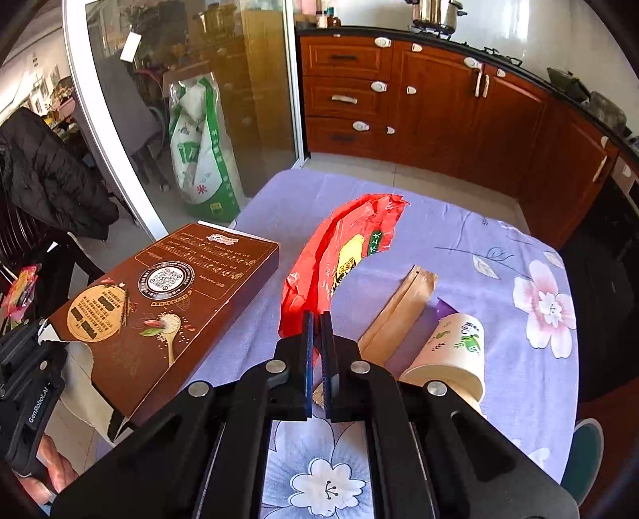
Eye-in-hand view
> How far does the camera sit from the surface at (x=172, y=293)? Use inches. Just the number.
5.4
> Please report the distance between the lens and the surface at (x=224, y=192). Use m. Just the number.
0.946
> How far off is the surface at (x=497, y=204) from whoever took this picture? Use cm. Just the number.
109.0
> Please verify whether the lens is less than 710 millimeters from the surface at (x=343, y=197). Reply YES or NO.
YES.
